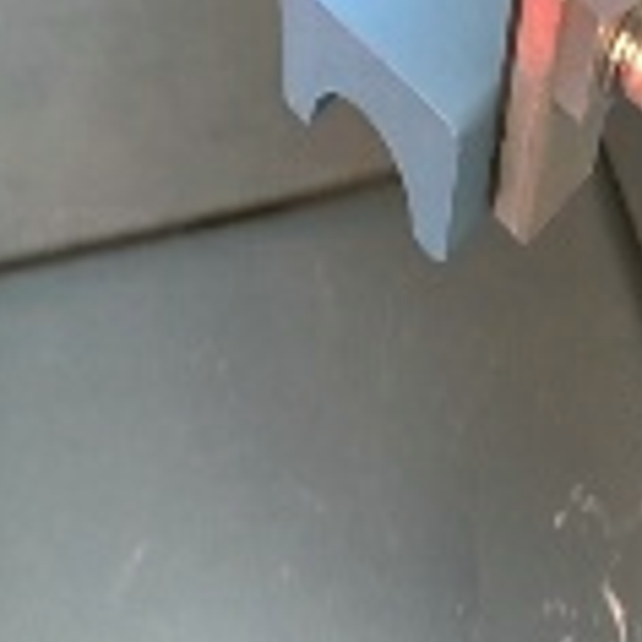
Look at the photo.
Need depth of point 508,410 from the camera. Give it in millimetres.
268 millimetres
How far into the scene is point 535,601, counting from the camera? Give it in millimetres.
242 millimetres
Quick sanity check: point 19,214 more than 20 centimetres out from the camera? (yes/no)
yes
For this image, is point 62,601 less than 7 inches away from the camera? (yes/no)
no
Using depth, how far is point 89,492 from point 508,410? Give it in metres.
0.132 metres
